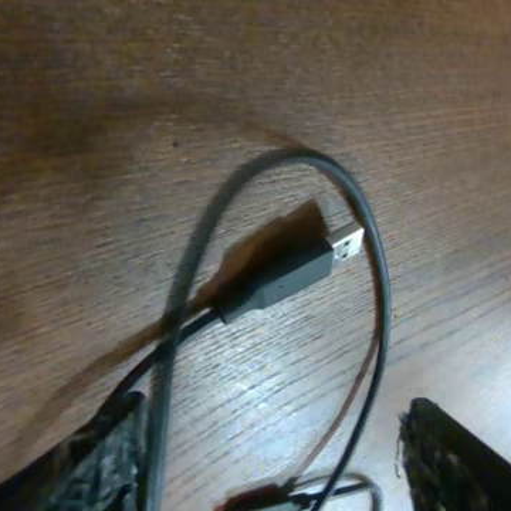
**Question:** Could a parallel gripper set to 2.8 centimeters close around the black USB plug located at [301, 267]? (Y/N)
**Answer:** Y

**Question:** How far away does the black USB plug located at [301, 267] sit from the point where this was shot?
**Answer:** Roughly 13.6 centimeters.

